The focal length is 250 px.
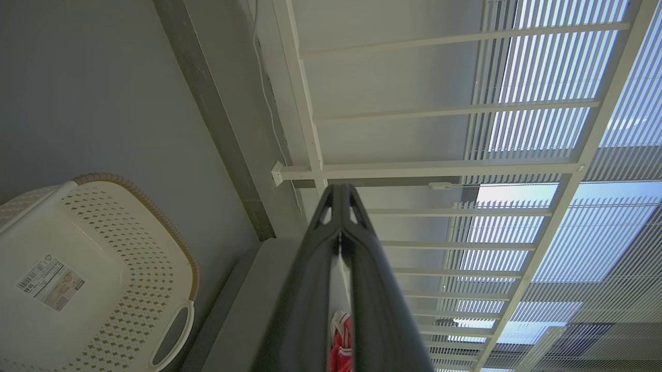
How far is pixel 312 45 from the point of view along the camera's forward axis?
2.901 feet

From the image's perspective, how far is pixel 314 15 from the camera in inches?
32.63

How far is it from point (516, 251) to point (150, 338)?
126.5 cm

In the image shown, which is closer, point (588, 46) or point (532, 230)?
point (588, 46)

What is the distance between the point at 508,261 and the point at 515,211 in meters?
0.343

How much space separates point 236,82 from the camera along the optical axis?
0.705 meters

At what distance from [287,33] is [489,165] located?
715 millimetres

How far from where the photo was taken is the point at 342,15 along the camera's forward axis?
0.817 meters

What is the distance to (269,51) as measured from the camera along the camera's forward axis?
0.911 metres

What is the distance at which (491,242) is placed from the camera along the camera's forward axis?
3.481 ft

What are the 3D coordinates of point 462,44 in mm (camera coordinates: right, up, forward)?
(434, 436, 811)

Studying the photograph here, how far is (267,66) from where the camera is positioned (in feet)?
3.075

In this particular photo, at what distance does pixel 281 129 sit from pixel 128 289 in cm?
71.8

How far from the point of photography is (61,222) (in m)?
0.352

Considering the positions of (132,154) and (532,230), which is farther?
(532,230)

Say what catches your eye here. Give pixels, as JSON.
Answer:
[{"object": "clothing", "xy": [342, 343]}]

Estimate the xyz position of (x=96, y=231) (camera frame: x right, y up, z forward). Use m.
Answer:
(-0.371, -0.087, 0.385)

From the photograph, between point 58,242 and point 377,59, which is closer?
point 58,242
